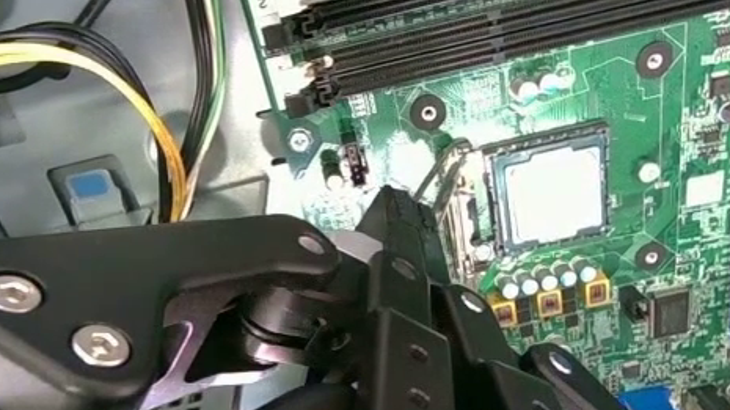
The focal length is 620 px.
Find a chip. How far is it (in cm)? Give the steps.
Position in the image: (666, 308)
Endpoints: (649, 314), (689, 314)
Apparent span = 689 - 649 = 40 px
Physical span ≈ 1.7 cm
Depth = focal length * physical span / apparent span = 620 * 1.7 / 40 = 26.4 cm
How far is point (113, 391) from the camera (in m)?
0.07
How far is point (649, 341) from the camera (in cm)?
26.0
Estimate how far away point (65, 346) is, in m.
0.07
